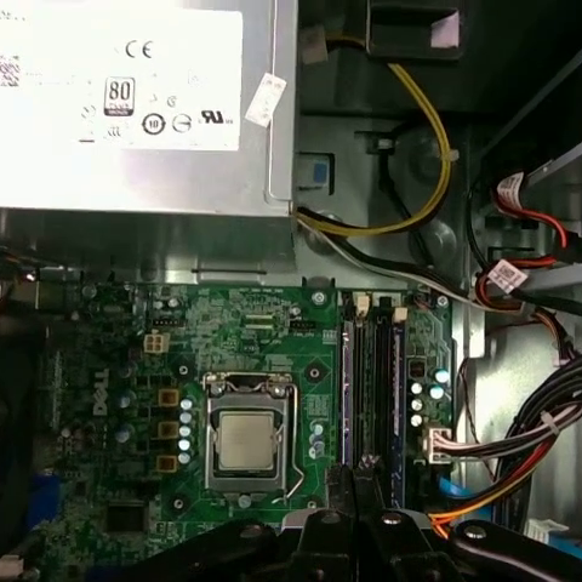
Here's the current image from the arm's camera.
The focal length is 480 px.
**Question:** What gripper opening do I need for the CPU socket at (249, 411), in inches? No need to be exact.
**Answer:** 2 inches wide.

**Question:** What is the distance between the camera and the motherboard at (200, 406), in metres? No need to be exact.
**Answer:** I'd say 0.27 metres.

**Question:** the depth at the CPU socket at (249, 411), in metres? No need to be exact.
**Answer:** That's 0.27 metres.

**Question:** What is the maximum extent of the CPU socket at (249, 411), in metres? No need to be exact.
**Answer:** Maybe 0.07 metres.

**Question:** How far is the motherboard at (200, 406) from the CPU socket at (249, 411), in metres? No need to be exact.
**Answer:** approx 0.03 metres

